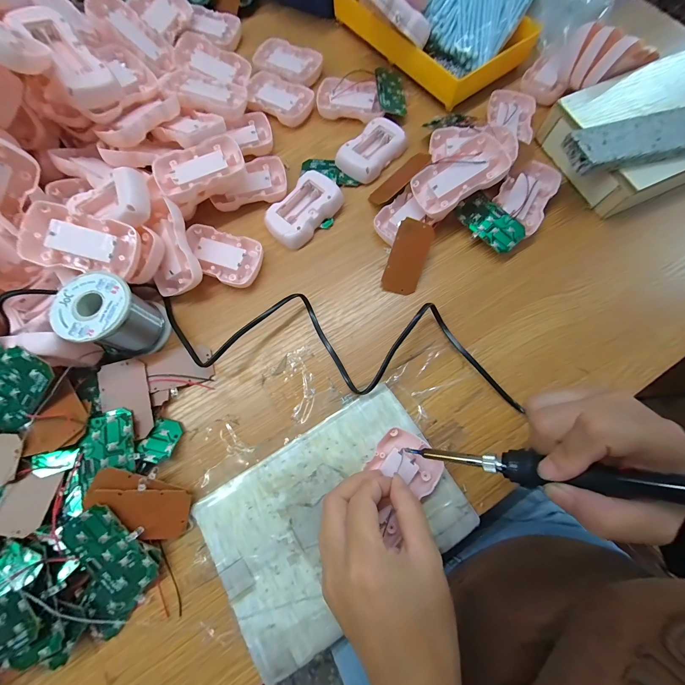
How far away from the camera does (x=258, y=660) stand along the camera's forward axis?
218 mm

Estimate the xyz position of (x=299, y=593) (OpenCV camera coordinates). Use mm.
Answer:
(-34, 197, 229)

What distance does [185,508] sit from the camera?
24.5 cm

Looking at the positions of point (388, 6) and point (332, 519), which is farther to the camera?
point (388, 6)

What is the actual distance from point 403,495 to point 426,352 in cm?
13.6

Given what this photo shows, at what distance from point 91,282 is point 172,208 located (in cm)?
9.7

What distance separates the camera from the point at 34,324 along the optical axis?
0.266 metres

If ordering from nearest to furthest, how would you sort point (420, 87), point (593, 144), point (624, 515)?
point (624, 515)
point (593, 144)
point (420, 87)

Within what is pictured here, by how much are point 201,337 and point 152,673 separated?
269 mm

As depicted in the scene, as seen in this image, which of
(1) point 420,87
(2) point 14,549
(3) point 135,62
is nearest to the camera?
(2) point 14,549

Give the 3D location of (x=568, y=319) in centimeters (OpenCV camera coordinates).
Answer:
(23.1, -2.4, 29.8)

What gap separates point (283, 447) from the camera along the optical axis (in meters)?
0.261

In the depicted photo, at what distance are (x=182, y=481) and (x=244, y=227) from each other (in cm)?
26.5

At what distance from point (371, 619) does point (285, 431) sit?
147 millimetres

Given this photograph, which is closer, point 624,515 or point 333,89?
point 624,515

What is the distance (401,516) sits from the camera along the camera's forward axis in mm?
197

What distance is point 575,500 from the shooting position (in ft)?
0.533

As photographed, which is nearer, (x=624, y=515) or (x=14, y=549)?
(x=624, y=515)

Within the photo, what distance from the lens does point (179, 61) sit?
36.6 centimetres

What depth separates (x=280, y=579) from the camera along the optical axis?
23.2cm

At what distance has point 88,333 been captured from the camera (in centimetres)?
23.2

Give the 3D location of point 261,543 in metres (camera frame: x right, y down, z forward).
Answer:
(-0.067, 0.166, 0.240)

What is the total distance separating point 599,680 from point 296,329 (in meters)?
0.293
